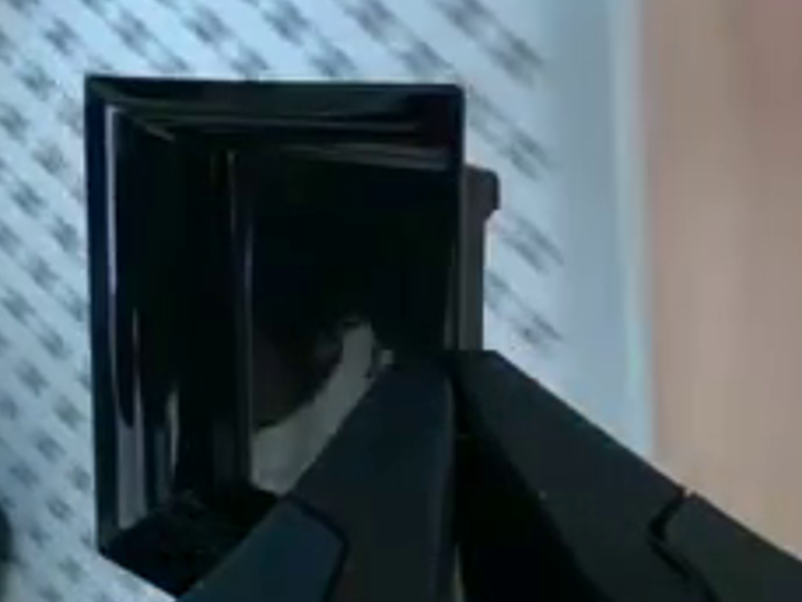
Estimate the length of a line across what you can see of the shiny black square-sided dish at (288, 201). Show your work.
Physical size ~ 4.7 cm
Edge pixels: (92, 336), (478, 336)
Size in the image = 478 - 92 = 386 px
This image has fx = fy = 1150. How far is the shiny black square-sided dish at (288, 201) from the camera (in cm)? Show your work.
Depth = focal length * physical size / size in the image = 1150 * 4.7 / 386 = 14.0 cm
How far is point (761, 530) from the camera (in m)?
0.194
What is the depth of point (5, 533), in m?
0.260
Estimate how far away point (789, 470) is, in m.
0.189
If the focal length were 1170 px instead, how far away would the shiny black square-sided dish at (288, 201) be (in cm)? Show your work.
Depth = focal length * physical size / size in the image = 1170 * 4.7 / 386 = 14.2 cm
